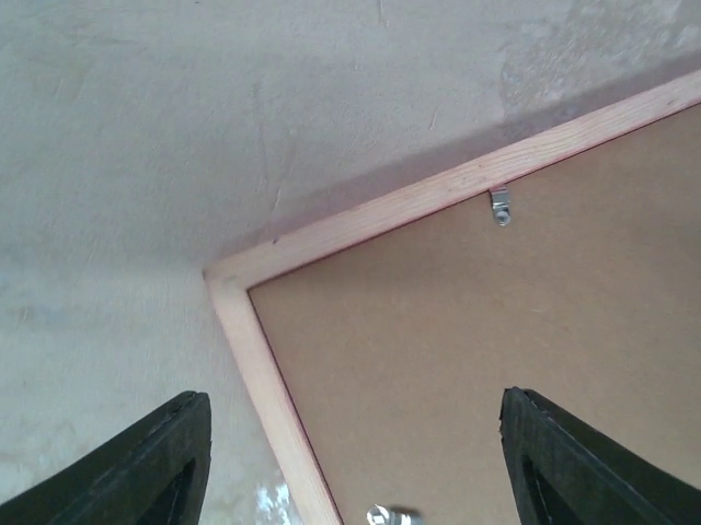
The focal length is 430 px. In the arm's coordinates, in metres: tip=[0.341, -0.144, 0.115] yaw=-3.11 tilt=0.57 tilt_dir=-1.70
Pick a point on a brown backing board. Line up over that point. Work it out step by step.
Brown backing board: at (400, 336)
Where the gripper would land: (337, 365)
Offset right in the image ≈ 0.027 m
Offset up in the image ≈ 0.012 m
Image right, in the arm's axes = (cos(yaw), sin(yaw)) = (cos(-3.11), sin(-3.11)) = (-1.000, -0.032)
Image up, in the arm's axes = (-sin(yaw), cos(yaw)) = (0.032, -1.000)
Move = offset right × image right + offset up × image up = 0.027 × (-1.000, -0.032) + 0.012 × (0.032, -1.000) = (-0.027, -0.013) m
New position = tip + move = (0.341, -0.144) + (-0.027, -0.013) = (0.314, -0.157) m
Length of the move = √((-0.027)² + (-0.013)²) = 0.030 m
Lined up before the move (within 0.02 m)? 0.030 ≥ 0.02, so no
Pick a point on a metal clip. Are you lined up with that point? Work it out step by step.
Metal clip: at (500, 194)
Where the gripper would land: (337, 365)
Offset right in the image ≈ 0.075 m
Offset up in the image ≈ 0.076 m
Image right, in the arm's axes = (cos(yaw), sin(yaw)) = (cos(-3.11), sin(-3.11)) = (-1.000, -0.032)
Image up, in the arm's axes = (-sin(yaw), cos(yaw)) = (0.032, -1.000)
Move = offset right × image right + offset up × image up = 0.075 × (-1.000, -0.032) + 0.076 × (0.032, -1.000) = (-0.073, -0.078) m
New position = tip + move = (0.341, -0.144) + (-0.073, -0.078) = (0.268, -0.222) m
Length of the move = √((-0.073)² + (-0.078)²) = 0.107 m
Lined up (within 0.02 m)? 0.107 ≥ 0.02, so no
